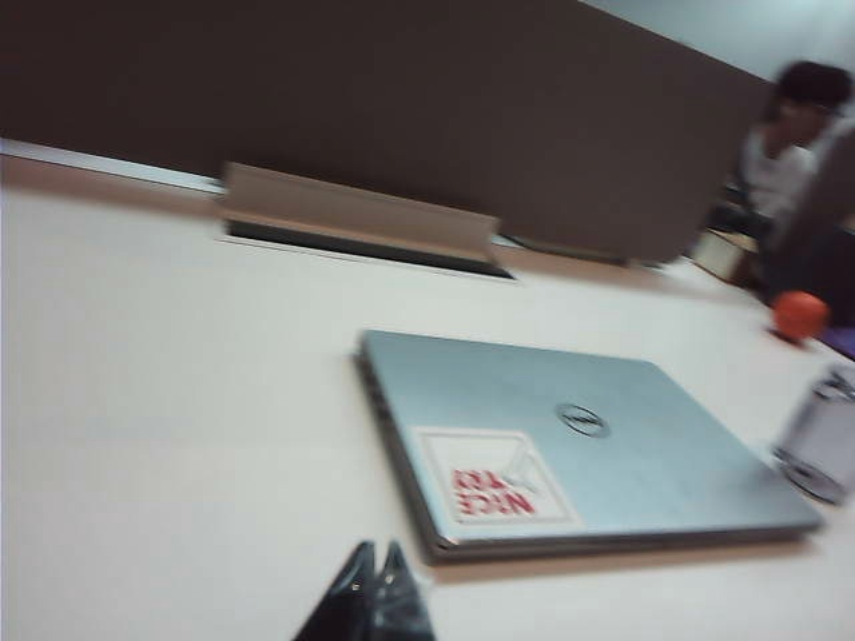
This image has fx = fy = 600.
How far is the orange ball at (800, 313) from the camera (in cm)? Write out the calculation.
True size ≈ 7.2 cm
Endpoints: (800, 291), (800, 338)
Apparent size = 338 − 291 = 47 px
Depth = focal length × true size ÷ apparent size = 600 × 7.2 ÷ 47 = 91.9 cm
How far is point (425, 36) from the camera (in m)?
0.728
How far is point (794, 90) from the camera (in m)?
2.096
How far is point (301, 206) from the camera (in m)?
0.752
